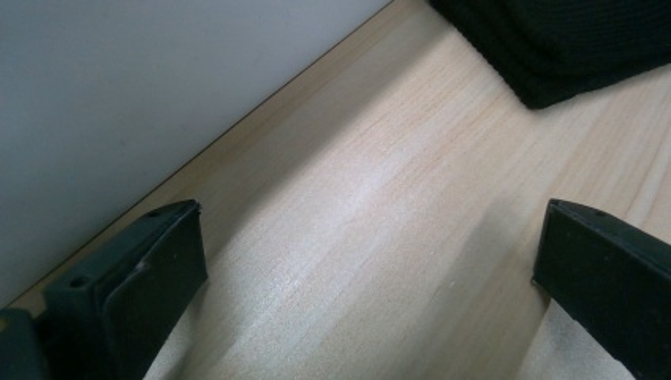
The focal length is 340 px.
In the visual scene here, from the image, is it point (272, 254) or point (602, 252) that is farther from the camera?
point (272, 254)

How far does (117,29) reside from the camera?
0.065 metres

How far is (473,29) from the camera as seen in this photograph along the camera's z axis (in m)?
0.138

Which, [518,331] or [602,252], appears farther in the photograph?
[518,331]

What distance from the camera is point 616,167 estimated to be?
4.49 inches

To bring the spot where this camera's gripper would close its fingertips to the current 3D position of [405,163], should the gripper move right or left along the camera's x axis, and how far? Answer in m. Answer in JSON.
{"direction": "right", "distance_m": 0.018}

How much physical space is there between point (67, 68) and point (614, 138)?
158 millimetres

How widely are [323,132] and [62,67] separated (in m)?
0.073

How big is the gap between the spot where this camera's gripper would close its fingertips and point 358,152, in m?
0.011

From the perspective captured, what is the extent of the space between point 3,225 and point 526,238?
0.435ft

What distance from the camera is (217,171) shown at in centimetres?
11.1

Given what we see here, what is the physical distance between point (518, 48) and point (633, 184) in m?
0.063

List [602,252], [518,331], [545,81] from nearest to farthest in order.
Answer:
[602,252] < [518,331] < [545,81]

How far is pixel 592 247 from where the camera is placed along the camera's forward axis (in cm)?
7.0

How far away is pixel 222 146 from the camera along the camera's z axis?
11.5 cm

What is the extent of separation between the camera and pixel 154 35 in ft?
0.234

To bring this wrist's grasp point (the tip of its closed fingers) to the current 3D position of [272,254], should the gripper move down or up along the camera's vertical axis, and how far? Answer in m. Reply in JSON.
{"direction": "down", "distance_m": 0.023}

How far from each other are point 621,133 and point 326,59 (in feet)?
0.359

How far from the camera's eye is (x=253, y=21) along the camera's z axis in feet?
0.295

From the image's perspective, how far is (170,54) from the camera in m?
0.078

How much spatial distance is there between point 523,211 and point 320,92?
0.079m

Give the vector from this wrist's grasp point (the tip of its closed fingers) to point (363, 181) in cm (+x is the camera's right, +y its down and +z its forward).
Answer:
(0.4, 0.2, 0.3)

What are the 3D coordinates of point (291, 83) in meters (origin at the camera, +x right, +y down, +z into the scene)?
(-0.016, -0.040, 0.128)

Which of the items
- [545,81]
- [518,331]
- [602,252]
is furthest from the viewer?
[545,81]

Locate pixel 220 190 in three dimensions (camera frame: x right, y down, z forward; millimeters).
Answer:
(-36, 0, 108)

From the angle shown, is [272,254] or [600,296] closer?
[600,296]

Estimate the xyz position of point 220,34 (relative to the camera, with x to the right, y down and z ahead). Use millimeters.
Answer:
(-29, -39, 85)
